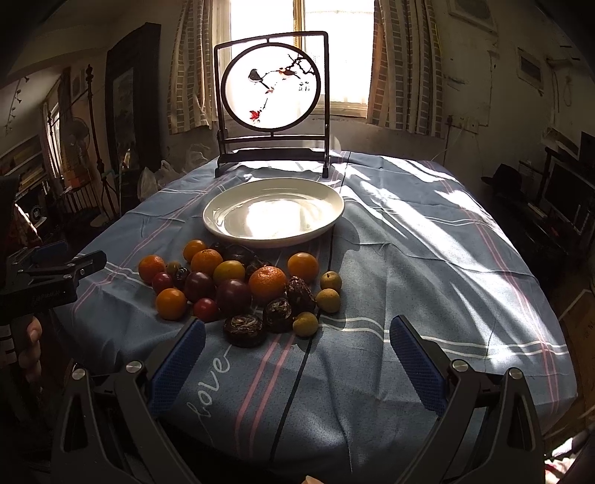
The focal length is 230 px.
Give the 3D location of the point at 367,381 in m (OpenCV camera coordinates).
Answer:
(0.058, 0.108, 0.166)

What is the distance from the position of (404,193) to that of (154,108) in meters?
1.824

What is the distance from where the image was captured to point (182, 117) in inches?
43.33

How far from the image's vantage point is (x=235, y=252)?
1.025 feet

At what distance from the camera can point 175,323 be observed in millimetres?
220

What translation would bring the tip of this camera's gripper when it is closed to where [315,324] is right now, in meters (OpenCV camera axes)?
(0.015, 0.033, 0.090)

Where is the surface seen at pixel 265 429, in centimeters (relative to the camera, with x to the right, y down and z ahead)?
(-2.7, 13.9, 14.0)

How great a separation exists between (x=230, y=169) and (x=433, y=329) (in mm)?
750

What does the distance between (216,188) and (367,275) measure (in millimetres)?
418

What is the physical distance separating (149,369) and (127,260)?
0.375 metres

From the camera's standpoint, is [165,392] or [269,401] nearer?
[165,392]

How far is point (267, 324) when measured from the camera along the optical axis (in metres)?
0.227

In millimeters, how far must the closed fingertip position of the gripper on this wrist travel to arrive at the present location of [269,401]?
92

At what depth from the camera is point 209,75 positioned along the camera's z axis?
109.6 cm

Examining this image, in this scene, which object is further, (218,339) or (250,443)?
(218,339)

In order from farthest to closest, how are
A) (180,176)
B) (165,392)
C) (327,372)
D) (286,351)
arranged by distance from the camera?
1. (180,176)
2. (286,351)
3. (327,372)
4. (165,392)

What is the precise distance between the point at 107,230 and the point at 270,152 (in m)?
0.536

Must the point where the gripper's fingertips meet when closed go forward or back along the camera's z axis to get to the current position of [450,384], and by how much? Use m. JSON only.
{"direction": "back", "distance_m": 0.072}

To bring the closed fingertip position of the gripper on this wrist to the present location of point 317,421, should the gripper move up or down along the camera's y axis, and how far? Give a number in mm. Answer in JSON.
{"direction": "down", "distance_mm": 94}

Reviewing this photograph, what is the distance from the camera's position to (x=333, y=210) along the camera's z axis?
403mm

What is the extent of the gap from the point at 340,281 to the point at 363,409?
14.9 cm

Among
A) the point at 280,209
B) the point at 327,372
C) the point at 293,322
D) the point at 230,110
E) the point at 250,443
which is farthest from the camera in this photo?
the point at 230,110

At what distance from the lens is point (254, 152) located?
0.686 meters

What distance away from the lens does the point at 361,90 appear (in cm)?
106.9

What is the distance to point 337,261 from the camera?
320mm

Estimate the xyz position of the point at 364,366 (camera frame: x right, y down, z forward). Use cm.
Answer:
(5.8, 9.9, 18.0)
